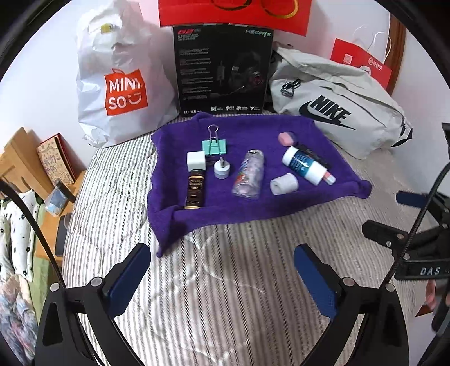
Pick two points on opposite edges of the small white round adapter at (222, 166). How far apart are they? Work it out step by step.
Physical size ≈ 3.4 cm
Edge pixels: (222, 157), (222, 179)
Size in pixels = 179 − 157 = 22 px
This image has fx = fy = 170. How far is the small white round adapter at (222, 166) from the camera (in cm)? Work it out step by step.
Distance = focal length × physical size ÷ size in pixels = 170 × 3.4 ÷ 22 = 26.3 cm
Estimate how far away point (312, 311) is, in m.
0.16
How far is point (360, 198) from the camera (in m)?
0.26
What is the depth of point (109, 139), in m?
0.32
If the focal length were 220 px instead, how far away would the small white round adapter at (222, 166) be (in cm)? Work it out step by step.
Distance = focal length × physical size ÷ size in pixels = 220 × 3.4 ÷ 22 = 34.0 cm
